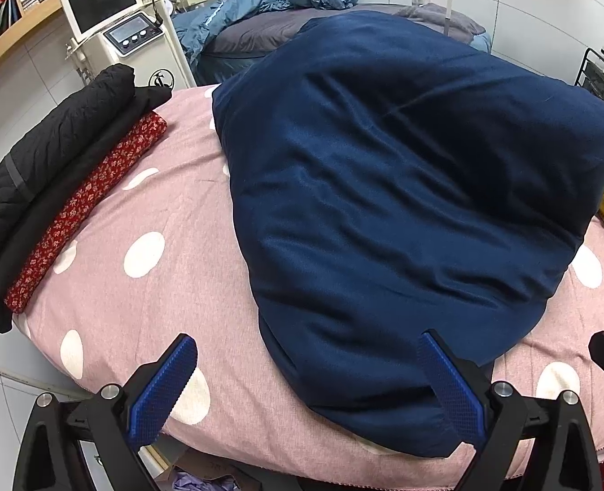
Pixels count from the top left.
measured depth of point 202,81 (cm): 141.0
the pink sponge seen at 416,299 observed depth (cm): No pink sponge in this image
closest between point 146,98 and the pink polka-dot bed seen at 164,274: pink polka-dot bed seen at 164,274
